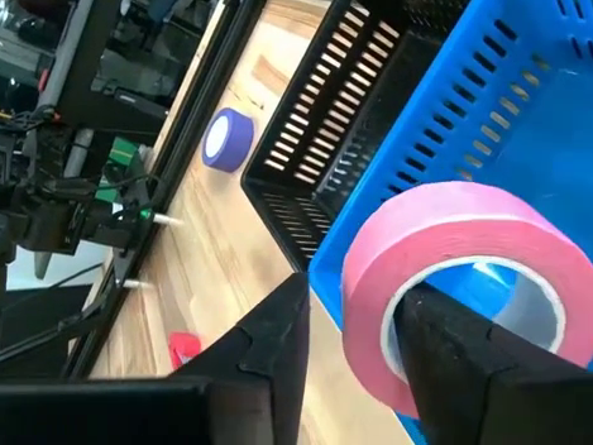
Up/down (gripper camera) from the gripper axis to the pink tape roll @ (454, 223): Up.
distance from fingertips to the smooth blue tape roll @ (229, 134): 318 millimetres.
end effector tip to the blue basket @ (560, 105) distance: 130 millimetres.
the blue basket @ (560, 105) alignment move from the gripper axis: Right: 92 millimetres and up: 41 millimetres.
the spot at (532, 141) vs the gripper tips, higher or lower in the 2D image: Higher.
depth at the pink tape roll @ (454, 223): 84 millimetres.
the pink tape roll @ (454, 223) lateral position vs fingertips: Right: 18 millimetres.
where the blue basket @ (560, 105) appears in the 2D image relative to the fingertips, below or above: Above.
